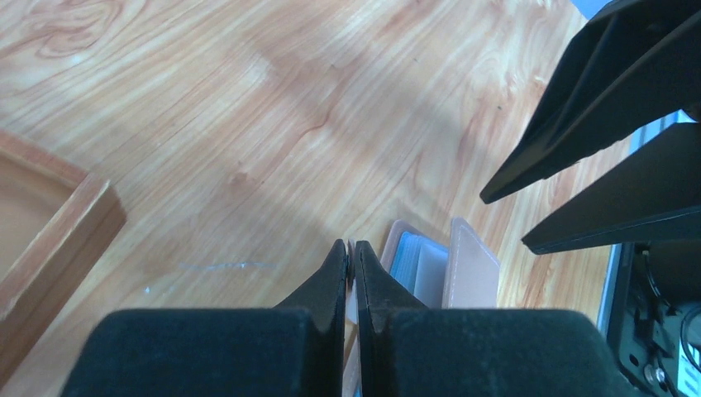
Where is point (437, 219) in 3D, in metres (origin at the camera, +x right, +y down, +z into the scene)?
(0.051, 0.011, 0.227)

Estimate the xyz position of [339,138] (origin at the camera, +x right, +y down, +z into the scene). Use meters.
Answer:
(-0.010, -0.038, 0.211)

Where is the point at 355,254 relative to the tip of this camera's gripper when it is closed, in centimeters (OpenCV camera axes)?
(0.0, 0.0, -2.5)

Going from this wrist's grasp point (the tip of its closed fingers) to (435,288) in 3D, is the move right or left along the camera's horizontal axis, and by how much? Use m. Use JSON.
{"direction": "right", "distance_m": 0.046}

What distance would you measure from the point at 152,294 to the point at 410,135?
17.1 cm

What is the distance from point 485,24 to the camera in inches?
12.29

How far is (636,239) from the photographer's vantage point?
0.123 meters

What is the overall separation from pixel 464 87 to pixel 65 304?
0.891 feet

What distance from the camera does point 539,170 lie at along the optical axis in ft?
0.419

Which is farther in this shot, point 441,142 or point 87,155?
point 441,142

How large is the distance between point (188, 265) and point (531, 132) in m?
0.158

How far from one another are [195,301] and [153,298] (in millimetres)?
16

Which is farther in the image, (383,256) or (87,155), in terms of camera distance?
(383,256)

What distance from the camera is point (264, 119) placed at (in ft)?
0.635

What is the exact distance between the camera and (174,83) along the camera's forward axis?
0.178 m

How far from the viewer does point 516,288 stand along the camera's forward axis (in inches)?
9.44

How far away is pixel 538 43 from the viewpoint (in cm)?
34.3

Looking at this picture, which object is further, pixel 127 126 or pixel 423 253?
pixel 423 253

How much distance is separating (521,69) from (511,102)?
46mm

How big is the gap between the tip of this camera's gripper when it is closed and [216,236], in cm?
6.7

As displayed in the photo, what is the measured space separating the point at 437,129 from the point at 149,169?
178mm

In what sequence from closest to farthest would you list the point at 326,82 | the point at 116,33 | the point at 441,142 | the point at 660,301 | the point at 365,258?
1. the point at 365,258
2. the point at 116,33
3. the point at 326,82
4. the point at 441,142
5. the point at 660,301

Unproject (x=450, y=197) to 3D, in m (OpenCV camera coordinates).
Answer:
(0.062, -0.003, 0.237)

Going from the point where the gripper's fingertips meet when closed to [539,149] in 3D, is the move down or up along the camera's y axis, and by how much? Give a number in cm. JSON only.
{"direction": "up", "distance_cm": 3.8}

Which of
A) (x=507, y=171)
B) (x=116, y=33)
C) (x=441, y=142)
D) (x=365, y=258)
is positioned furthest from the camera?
(x=441, y=142)

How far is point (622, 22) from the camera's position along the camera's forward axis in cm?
11.7

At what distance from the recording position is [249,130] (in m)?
0.188
